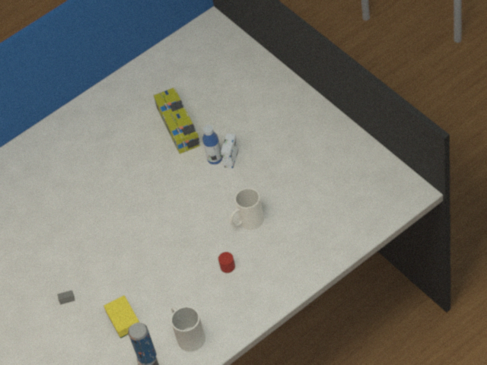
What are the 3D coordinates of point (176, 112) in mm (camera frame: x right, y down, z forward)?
(-210, -220, 4179)

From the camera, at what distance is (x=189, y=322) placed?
374.9cm

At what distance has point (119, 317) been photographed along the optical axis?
3.781m

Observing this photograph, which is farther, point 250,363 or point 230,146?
point 250,363

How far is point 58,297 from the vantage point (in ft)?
12.668

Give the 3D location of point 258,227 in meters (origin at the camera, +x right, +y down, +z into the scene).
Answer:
(0.044, 0.134, 3.955)

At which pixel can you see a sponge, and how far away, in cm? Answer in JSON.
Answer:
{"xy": [121, 315], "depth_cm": 378.5}

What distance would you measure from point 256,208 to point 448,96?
1.399m

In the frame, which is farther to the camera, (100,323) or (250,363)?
(250,363)

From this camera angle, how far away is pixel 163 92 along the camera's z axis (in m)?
4.236

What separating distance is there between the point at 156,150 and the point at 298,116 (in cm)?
45.8

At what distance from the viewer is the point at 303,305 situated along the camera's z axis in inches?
149.39

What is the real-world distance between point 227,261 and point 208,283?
0.284 ft

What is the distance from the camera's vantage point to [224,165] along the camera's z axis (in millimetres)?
4098

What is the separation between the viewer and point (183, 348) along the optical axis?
3.728 metres

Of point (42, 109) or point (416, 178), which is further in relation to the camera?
point (42, 109)

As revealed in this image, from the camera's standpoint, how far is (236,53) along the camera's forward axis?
4.391m

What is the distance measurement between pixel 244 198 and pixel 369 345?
795 millimetres

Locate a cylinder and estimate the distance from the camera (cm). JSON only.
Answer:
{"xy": [226, 262], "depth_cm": 383.9}
